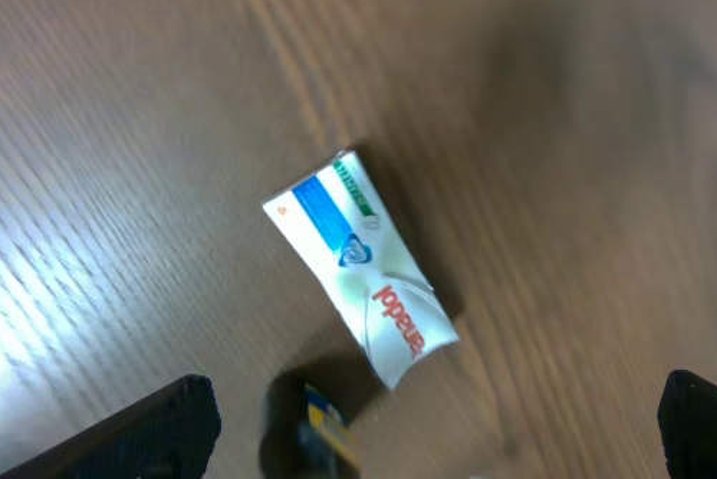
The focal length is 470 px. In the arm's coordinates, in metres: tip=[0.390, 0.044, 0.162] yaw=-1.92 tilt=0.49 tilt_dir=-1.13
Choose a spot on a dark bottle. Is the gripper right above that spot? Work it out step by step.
Dark bottle: pixel (306, 455)
Spot straight below the gripper: (322, 268)
Offset right in the image ≈ -0.014 m
Offset up in the image ≈ -0.071 m
Image right, in the arm's axes = (cos(yaw), sin(yaw)) = (cos(-1.92), sin(-1.92)) = (-0.342, -0.940)
Image up, in the arm's axes = (-sin(yaw), cos(yaw)) = (0.940, -0.342)
Move = offset right * image right + offset up * image up = -0.014 * (-0.342, -0.940) + (-0.071) * (0.940, -0.342) = (-0.062, 0.037) m
Goal = tip + move = (0.390, 0.044) + (-0.062, 0.037) = (0.328, 0.081) m
Length of the move = sqrt((-0.062)^2 + 0.037^2) = 0.072 m
Lined up (within 0.02 m)? 0.072 >= 0.02, so no
